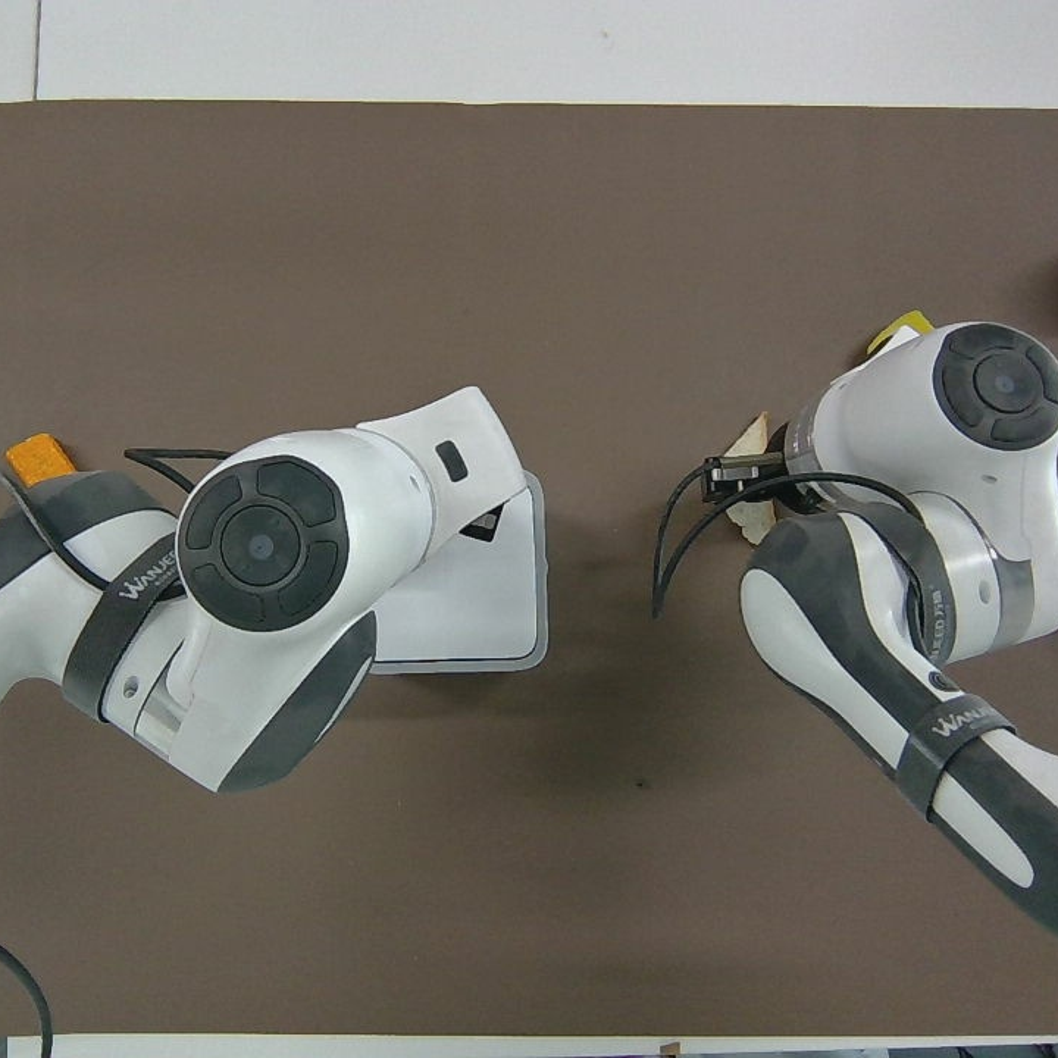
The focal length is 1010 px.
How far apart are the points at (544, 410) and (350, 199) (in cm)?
25.5
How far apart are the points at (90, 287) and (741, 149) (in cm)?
58.6
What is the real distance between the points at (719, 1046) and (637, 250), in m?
0.669
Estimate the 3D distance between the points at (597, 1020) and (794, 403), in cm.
54.1
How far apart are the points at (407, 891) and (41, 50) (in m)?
0.806
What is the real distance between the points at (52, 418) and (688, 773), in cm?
62.0
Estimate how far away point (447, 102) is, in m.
0.898
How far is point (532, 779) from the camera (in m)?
0.837
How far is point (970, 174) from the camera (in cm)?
88.4
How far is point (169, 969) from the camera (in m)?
0.815
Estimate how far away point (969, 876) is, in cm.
81.9
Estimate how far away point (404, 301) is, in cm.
88.1
